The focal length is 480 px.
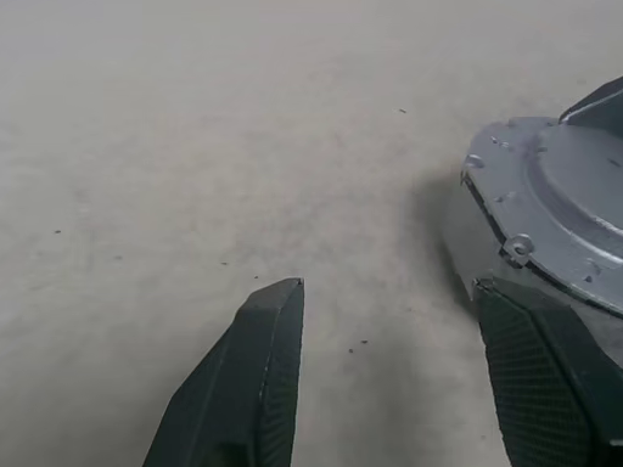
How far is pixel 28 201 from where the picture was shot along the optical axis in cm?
15.3

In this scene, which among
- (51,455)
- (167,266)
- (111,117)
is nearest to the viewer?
(51,455)

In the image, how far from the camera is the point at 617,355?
10.9cm

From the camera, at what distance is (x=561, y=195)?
4.74 inches

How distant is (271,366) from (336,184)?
10.9cm

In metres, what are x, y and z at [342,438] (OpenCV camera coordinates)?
(0.007, 0.047, 0.106)

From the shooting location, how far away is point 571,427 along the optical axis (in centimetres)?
6.0

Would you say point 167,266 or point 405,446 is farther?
point 167,266

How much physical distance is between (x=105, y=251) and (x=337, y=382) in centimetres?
7.7

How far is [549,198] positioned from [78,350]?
0.12 m

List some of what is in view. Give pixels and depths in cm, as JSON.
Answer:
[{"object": "motor housing", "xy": [473, 246], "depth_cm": 13.7}]

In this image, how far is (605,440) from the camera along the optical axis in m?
0.06

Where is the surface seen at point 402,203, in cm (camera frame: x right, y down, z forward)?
(3.2, -1.0, 16.8)

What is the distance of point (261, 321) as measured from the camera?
78 mm

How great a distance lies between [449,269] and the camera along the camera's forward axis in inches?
5.83

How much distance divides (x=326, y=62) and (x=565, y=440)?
7.83 inches

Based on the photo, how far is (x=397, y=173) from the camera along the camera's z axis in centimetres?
18.0

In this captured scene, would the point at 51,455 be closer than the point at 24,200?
Yes
